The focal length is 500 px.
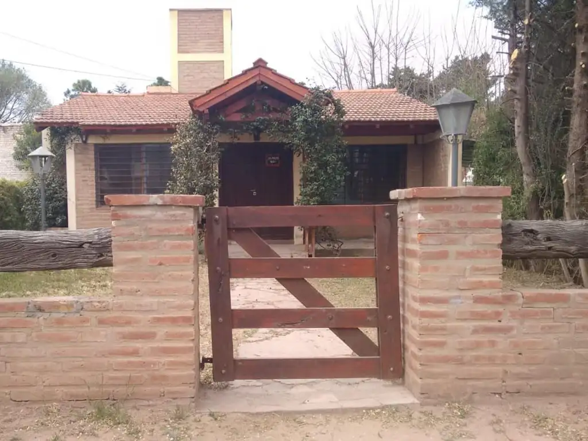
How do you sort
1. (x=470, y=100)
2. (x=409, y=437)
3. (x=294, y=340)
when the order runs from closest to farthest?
(x=409, y=437) → (x=294, y=340) → (x=470, y=100)

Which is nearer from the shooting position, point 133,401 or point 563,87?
point 133,401

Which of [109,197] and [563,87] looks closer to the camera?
[109,197]

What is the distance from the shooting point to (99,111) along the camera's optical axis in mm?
12172

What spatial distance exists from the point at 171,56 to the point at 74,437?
14.0 m

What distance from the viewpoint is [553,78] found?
8.35 m

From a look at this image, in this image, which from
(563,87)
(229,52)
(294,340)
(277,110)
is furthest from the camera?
(229,52)

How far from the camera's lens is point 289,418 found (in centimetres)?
299

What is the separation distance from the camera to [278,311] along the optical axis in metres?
3.28

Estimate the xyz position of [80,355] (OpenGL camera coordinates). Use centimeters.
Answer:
(-130, -82, -302)

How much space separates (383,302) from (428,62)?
17516 millimetres

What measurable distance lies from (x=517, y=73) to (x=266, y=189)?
5932 mm

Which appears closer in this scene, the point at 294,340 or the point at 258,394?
the point at 258,394

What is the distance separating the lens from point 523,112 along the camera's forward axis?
853cm

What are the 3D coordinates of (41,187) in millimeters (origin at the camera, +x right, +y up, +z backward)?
(-5952, 779, -11680)

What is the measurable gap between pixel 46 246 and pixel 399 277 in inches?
91.3

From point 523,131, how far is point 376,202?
13.8 feet

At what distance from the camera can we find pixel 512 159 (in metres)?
9.23

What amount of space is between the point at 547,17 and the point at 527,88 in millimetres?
1146

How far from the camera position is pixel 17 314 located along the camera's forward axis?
119 inches

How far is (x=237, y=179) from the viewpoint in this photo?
39.1 feet

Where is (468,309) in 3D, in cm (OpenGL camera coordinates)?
(108, -55, -306)

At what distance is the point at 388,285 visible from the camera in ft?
10.8
